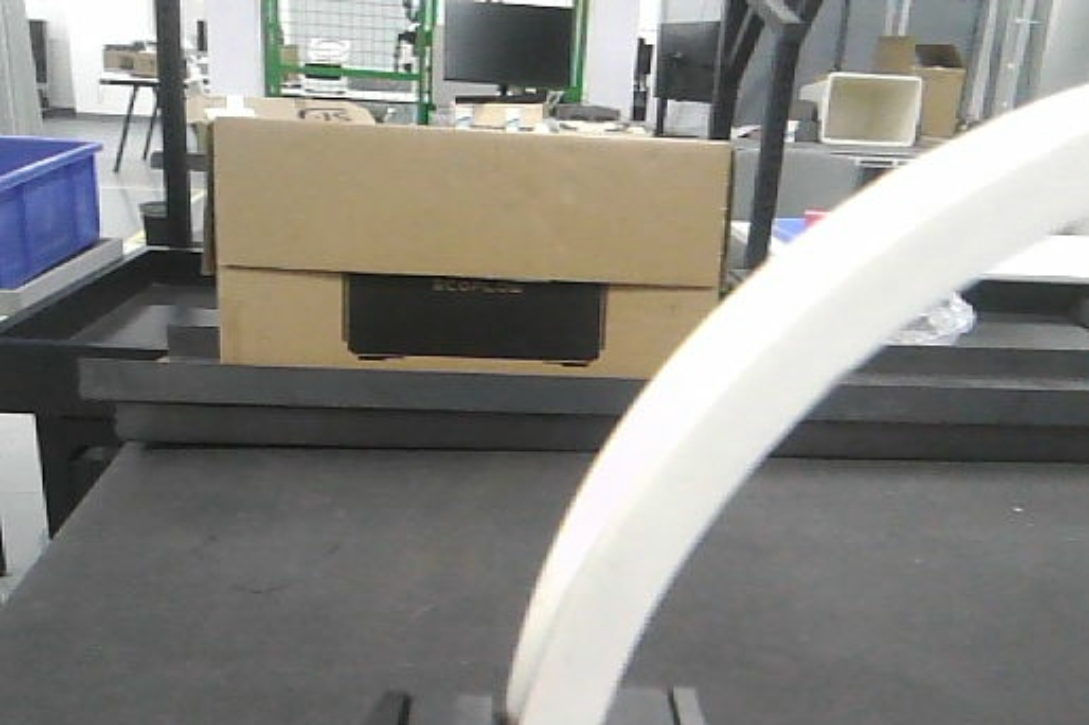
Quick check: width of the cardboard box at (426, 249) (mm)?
217

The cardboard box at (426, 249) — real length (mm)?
467

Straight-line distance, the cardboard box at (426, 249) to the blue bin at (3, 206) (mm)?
746

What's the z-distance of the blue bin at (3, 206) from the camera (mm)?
1377

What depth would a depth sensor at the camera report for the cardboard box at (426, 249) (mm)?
944

